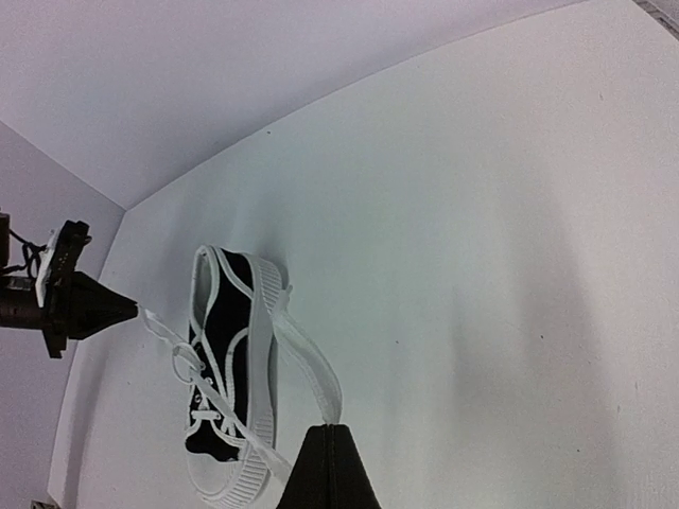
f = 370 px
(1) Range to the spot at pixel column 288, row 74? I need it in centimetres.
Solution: Approximately 51.7 cm.
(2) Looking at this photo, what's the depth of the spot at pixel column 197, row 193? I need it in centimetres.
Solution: 61.4 cm from the camera.
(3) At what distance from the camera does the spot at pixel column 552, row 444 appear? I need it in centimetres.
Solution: I'd say 17.5 cm.
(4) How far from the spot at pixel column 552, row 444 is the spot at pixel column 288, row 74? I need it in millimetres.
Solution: About 561 mm, straight-line.
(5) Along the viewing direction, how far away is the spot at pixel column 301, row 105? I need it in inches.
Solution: 22.4 in or so.
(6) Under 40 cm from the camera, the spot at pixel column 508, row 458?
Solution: Yes.
